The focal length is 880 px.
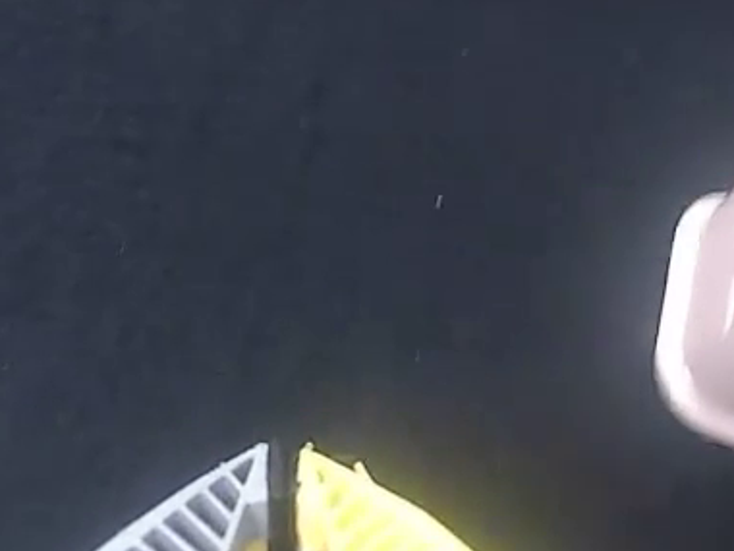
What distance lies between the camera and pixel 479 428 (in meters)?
0.21

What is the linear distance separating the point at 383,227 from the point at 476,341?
0.04 m

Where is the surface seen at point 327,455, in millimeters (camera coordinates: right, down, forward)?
(-9, 41, 200)

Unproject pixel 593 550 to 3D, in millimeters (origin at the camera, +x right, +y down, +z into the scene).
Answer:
(54, 66, 207)

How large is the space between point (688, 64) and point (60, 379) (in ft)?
0.66

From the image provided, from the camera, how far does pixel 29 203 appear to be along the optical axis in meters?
0.20

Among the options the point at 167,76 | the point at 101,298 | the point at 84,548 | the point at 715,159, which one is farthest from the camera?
the point at 715,159

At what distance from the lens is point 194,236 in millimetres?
212

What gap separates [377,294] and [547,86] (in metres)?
0.09

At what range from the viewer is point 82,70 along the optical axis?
22.1 centimetres

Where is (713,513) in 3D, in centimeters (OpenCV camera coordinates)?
(8.7, 6.0, 21.8)

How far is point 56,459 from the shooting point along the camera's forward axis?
7.30 inches

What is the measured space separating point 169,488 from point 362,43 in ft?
0.42

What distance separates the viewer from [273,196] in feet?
0.73

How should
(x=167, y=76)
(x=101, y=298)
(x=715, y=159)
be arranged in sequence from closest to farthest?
(x=101, y=298), (x=167, y=76), (x=715, y=159)

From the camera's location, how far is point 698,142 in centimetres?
26.1

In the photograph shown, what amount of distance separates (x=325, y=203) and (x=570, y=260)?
67 millimetres

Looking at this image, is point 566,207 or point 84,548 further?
point 566,207

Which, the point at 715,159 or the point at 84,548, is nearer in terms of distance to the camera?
the point at 84,548

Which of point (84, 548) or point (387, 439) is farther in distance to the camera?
point (387, 439)

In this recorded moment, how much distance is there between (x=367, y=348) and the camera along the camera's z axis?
0.695 ft

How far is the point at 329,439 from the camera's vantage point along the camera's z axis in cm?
20.1
